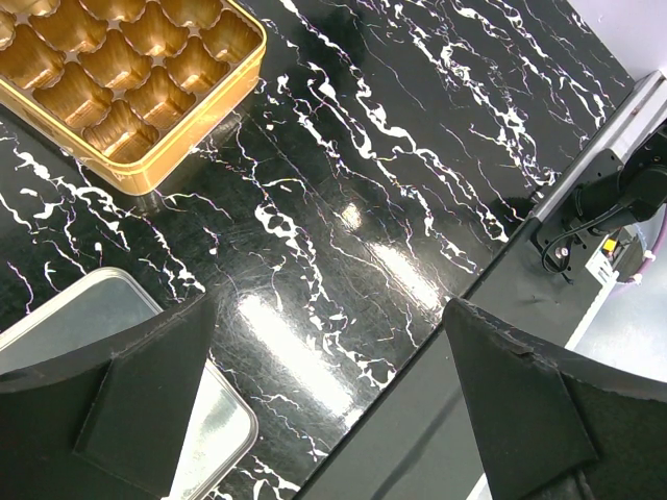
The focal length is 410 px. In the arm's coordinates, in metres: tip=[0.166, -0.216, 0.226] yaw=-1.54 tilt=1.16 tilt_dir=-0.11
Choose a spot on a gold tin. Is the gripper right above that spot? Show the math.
Gold tin: at (149, 111)
Spot straight below the gripper: (254, 339)
Error right in the picture ≈ -0.103 m
Error up in the picture ≈ 0.187 m
Picture right, in the arm's axes = (cos(yaw), sin(yaw)) = (cos(-1.54), sin(-1.54)) = (0.031, -1.000)
Picture up, in the arm's axes = (-sin(yaw), cos(yaw)) = (1.000, 0.031)
Move = error right · picture right + error up · picture up = -0.103 · (0.031, -1.000) + 0.187 · (1.000, 0.031) = (0.184, 0.109) m
Goal = tip + move = (0.166, -0.216) + (0.184, 0.109) = (0.350, -0.107) m
Length of the move = √(0.184² + 0.109²) = 0.214 m
Lined up (within 0.02 m)? 0.214 ≥ 0.02, so no
